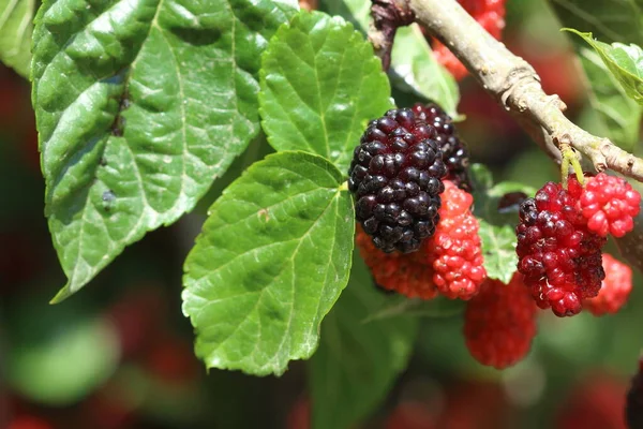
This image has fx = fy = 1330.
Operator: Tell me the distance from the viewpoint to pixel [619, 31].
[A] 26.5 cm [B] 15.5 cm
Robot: A
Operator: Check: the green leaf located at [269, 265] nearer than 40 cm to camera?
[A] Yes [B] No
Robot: A
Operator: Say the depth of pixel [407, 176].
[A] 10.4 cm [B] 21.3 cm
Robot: B
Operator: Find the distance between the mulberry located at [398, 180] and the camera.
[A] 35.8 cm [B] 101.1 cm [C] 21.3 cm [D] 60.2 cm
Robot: C
